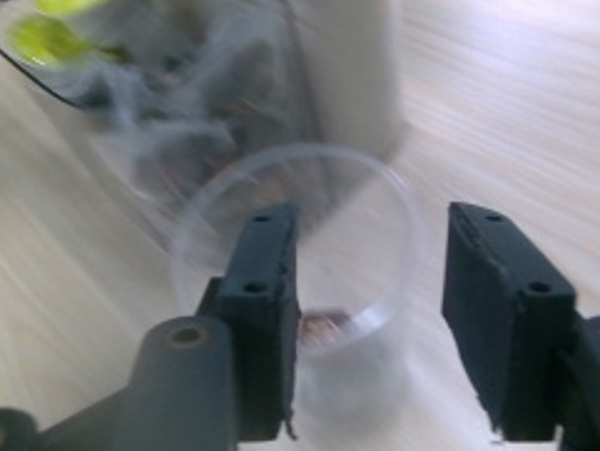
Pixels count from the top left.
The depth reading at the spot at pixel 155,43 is 10.0 inches.
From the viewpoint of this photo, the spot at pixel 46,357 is 10.2 inches away.
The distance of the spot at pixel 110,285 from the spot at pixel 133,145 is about 3.8 inches.
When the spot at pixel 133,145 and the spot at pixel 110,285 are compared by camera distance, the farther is the spot at pixel 110,285.
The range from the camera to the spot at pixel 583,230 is 9.3 inches.
